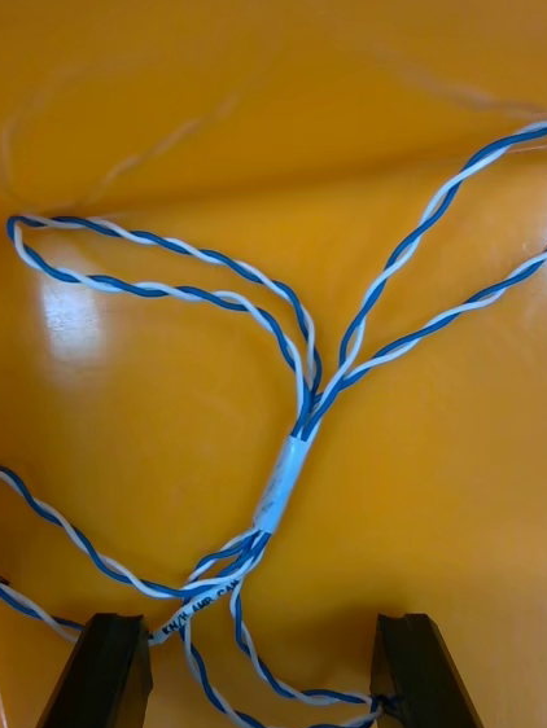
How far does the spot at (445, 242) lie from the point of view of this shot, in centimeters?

roughly 9.5 cm

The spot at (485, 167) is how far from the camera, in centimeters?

roughly 9.3 cm

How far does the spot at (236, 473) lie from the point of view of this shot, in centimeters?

roughly 10.1 cm

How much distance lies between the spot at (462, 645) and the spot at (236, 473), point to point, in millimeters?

roughly 58 mm

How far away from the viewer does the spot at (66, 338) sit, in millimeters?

roughly 101 mm

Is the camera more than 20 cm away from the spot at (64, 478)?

nope

